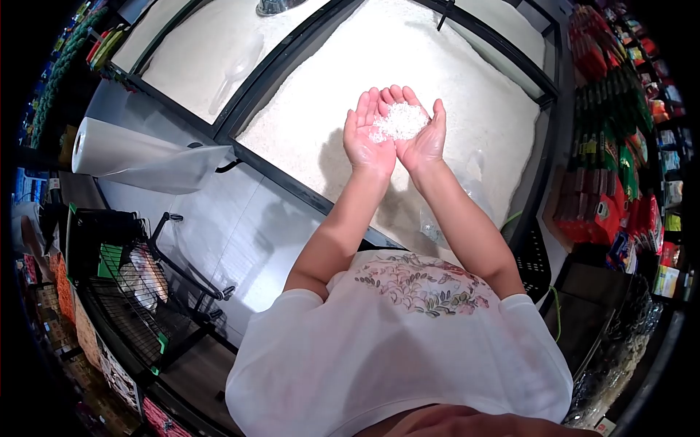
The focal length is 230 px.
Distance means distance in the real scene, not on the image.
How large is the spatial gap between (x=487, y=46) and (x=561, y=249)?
1701 millimetres

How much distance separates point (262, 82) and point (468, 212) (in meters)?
0.53

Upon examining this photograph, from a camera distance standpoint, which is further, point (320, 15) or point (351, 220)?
point (320, 15)

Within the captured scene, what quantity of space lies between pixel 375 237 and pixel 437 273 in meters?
0.21

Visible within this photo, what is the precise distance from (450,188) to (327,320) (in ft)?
0.77

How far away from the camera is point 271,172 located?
0.45 m

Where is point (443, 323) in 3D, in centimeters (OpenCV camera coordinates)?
(8.8, 11.2, 19.6)

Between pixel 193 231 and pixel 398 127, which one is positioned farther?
pixel 193 231

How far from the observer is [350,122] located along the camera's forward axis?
303mm

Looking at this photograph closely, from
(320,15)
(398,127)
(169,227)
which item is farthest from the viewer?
(169,227)

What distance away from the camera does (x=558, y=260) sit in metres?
1.30

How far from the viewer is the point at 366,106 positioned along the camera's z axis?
1.004 feet

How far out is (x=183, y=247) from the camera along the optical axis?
1.22m

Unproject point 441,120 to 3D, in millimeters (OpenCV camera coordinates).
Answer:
(120, -132, 288)

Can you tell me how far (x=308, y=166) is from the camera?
536mm

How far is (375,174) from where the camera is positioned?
0.30 metres

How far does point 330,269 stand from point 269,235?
104.3 centimetres

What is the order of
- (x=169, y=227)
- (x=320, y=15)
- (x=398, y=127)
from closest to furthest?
(x=398, y=127)
(x=320, y=15)
(x=169, y=227)

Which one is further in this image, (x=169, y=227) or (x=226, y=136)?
(x=169, y=227)

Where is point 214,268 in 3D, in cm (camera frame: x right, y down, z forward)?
(-94.8, 37.2, 124.0)

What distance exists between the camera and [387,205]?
56.4cm

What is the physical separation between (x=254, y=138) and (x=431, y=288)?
52.5 centimetres

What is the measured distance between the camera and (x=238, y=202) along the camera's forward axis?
1258 mm
